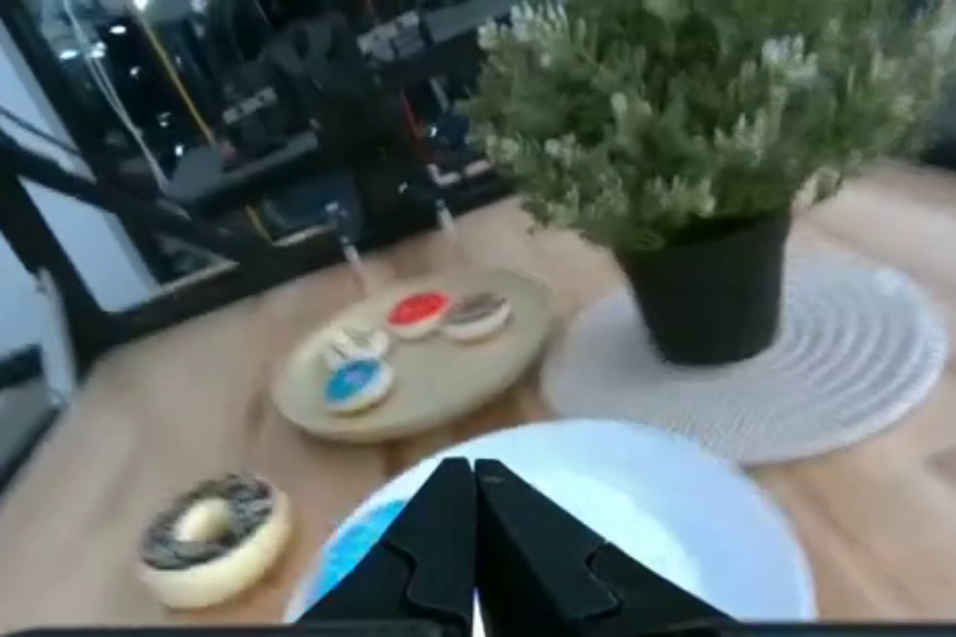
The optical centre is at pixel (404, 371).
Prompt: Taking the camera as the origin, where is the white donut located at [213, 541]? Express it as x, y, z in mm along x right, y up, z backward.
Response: [-100, -86, -335]

